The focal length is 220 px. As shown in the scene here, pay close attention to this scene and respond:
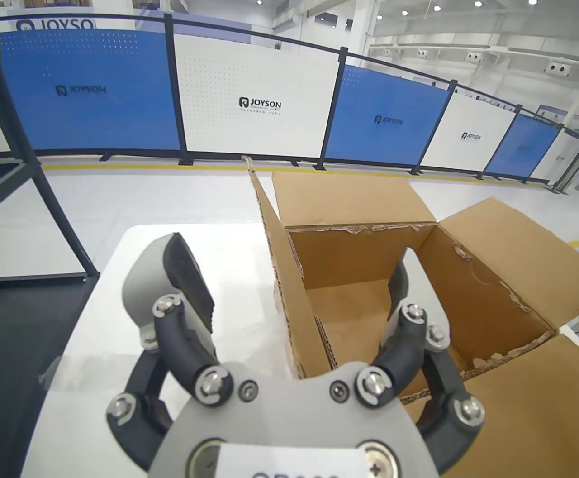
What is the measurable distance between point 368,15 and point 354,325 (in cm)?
560.5

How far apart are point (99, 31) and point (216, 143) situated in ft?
3.829

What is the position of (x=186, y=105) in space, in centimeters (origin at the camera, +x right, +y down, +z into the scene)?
(-99.3, -122.3, 190.8)

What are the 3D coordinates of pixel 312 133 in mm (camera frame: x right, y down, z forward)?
(192, -1165, 2364)

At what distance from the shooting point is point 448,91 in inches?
93.10

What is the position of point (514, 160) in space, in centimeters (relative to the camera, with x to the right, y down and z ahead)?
(355.9, -129.3, 324.2)

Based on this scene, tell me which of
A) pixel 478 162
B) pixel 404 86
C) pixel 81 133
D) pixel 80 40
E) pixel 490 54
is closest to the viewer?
pixel 80 40

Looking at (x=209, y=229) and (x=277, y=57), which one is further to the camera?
(x=277, y=57)

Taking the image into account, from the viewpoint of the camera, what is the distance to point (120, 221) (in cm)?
139.1

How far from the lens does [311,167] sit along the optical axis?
261.1 centimetres

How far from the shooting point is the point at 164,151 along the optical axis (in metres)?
2.107

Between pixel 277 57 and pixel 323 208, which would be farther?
pixel 277 57

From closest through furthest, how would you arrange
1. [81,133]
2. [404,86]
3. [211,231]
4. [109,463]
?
1. [109,463]
2. [211,231]
3. [81,133]
4. [404,86]

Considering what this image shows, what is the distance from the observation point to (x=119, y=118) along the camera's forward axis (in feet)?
6.023

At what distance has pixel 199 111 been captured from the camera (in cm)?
196.4

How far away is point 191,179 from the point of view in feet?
6.449

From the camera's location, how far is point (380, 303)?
424 mm

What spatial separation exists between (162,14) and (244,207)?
169.5 cm

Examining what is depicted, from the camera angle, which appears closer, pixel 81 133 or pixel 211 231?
pixel 211 231

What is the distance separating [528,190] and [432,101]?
106.48 inches

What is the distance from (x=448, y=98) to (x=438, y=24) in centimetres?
373.3

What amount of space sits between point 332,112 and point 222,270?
2358 millimetres

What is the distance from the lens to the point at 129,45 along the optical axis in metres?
1.538
